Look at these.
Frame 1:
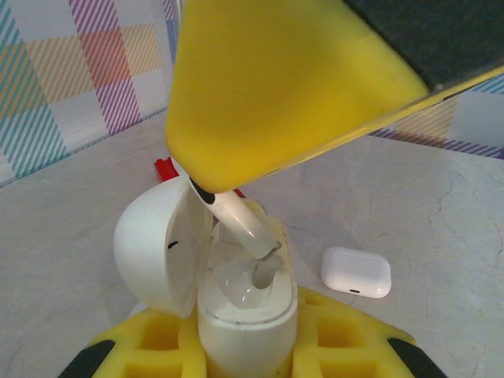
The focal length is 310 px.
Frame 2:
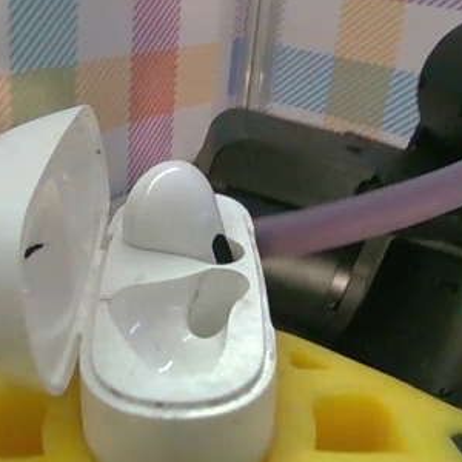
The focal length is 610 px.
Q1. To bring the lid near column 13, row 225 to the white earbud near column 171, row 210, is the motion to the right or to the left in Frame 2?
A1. right

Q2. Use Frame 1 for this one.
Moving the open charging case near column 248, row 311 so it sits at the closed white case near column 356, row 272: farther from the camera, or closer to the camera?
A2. farther

